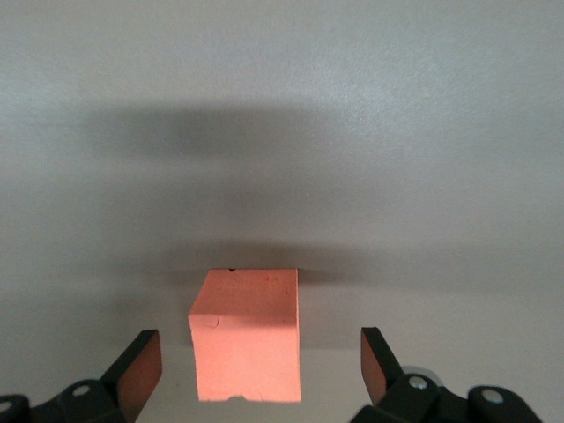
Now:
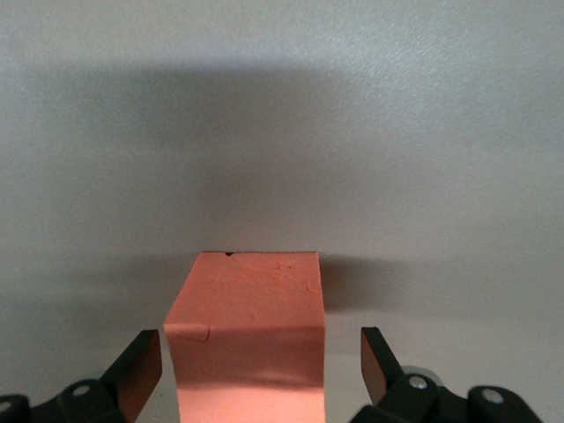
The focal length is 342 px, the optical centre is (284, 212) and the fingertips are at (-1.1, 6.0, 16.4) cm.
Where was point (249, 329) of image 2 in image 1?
[246, 319]
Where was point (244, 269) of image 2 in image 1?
[243, 280]
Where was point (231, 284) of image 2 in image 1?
[233, 290]
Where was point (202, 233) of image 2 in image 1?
[212, 253]
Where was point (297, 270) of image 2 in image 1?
[281, 280]
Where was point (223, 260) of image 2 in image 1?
[227, 274]
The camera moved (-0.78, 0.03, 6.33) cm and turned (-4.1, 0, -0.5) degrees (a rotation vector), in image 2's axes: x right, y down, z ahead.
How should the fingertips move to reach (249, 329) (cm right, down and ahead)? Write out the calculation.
In image 1: (246, 319)
Lens distortion: small
Without the rotation = (246, 319) rotated by (4.1, 0, 0.5) degrees = (246, 292)
Disparity in y = 292 - 329 = -37 px
Pixels from centre = 292 - 212 = 80 px
Depth = (focal length * move down - pixels from centre * move ahead) / disparity = (342 * 0.03 - 80 * 6.33) / (-37) = (10.26 - 506.4) / (-37) = -496.14 / (-37) = 13.4 cm
Right of the camera = (x - centre x) * depth / focal length = (249 - 284) * 13.4 / 342 = -1.4 cm
Down from the camera = (y - centre y) * depth / focal length = (329 - 212) * 13.4 / 342 = 4.6 cm
From the fingertips = (right, down, depth) - fingertips = (-1.4, 4.6, 13.4) - (-1.1, 6.0, 16.4) = (-0.3, -1.4, -3.0) cm
Is that point where the fingertips would close? maybe
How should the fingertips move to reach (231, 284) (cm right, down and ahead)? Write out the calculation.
In image 1: (233, 290)
Lens distortion: small
Without the rotation = (233, 290) rotated by (4.1, 0, 0.5) degrees = (233, 264)
Disparity in y = 264 - 284 = -20 px
Pixels from centre = 264 - 212 = 52 px
Depth = (focal length * move down - pixels from centre * move ahead) / disparity = (342 * 0.03 - 52 * 6.33) / (-20) = (10.26 - 329.16) / (-20) = -318.9 / (-20) = 15.9 cm
Right of the camera = (x - centre x) * depth / focal length = (231 - 284) * 15.9 / 342 = -2.5 cm
Down from the camera = (y - centre y) * depth / focal length = (284 - 212) * 15.9 / 342 = 3.3 cm
From the fingertips = (right, down, depth) - fingertips = (-2.5, 3.3, 15.9) - (-1.1, 6.0, 16.4) = (-1.4, -2.7, -0.5) cm
Is that point where the fingertips would close? no
